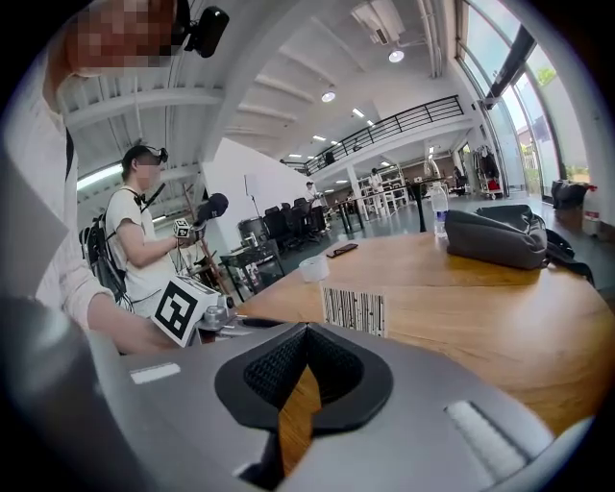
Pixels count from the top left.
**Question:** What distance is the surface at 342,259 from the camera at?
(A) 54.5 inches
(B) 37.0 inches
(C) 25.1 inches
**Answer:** C

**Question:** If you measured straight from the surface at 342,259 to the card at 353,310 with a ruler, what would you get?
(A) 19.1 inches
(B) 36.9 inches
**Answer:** A

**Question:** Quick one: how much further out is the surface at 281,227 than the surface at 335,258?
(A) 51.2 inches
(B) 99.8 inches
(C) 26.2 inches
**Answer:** B

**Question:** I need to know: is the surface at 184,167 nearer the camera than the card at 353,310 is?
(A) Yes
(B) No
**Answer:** B

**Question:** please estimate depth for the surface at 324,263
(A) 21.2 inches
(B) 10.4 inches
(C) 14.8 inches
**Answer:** A

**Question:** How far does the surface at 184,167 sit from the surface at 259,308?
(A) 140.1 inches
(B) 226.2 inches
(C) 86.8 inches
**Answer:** A

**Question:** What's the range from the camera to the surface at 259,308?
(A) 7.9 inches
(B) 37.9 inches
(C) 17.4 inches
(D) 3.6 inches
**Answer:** C

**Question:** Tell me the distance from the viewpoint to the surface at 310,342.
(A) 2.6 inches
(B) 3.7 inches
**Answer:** B

